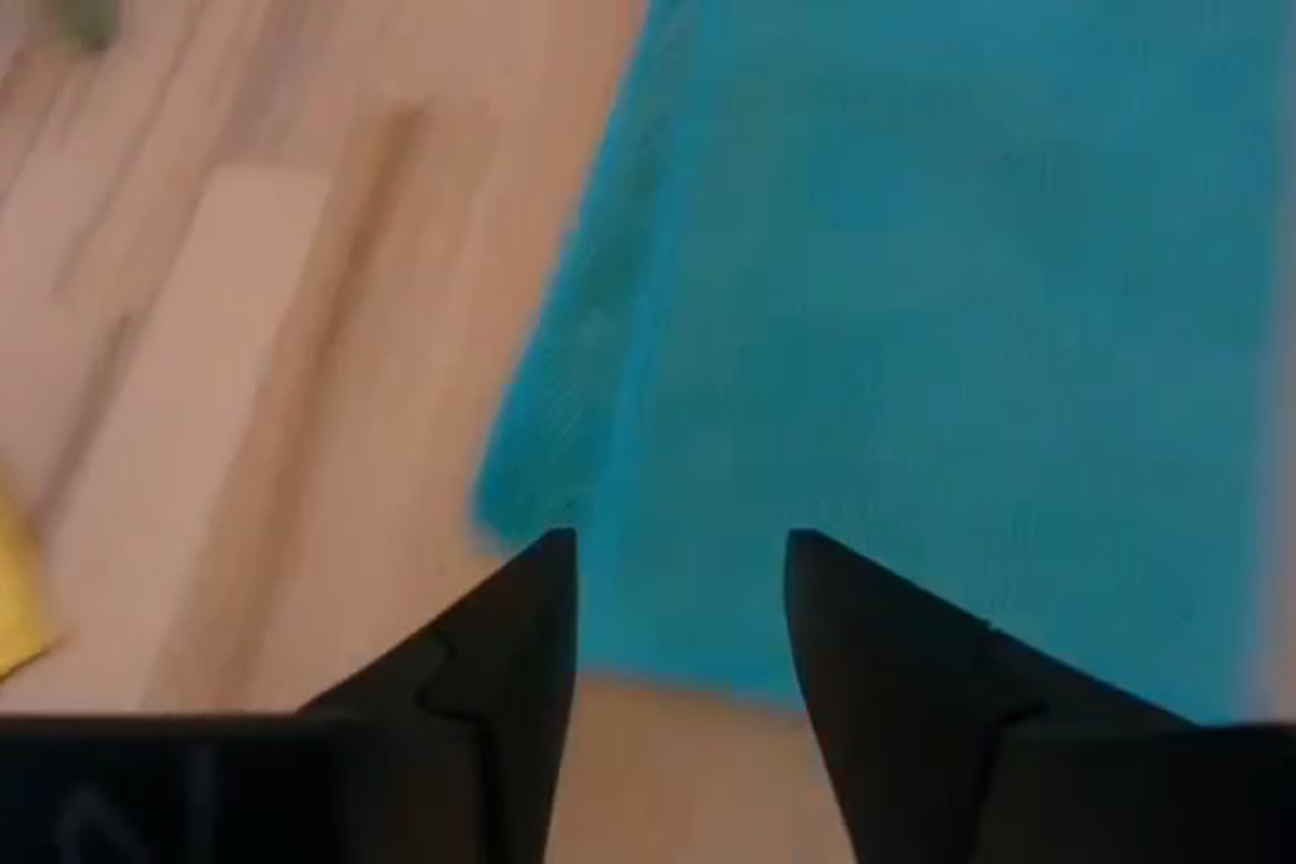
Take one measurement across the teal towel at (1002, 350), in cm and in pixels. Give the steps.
Real size ~ 16.3 cm
Opposite edges: (535, 332), (1281, 361)
Apparent size = sqrt((1281 - 535)**2 + (361 - 332)**2) = 747 px
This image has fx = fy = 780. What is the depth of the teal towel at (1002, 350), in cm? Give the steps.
Distance = focal length * real size / apparent size = 780 * 16.3 / 747 = 17.0 cm
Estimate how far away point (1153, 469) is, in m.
0.159
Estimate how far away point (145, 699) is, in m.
0.189
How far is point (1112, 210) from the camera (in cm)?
17.4
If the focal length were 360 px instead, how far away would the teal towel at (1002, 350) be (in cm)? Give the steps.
Distance = focal length * real size / apparent size = 360 * 16.3 / 747 = 7.9 cm
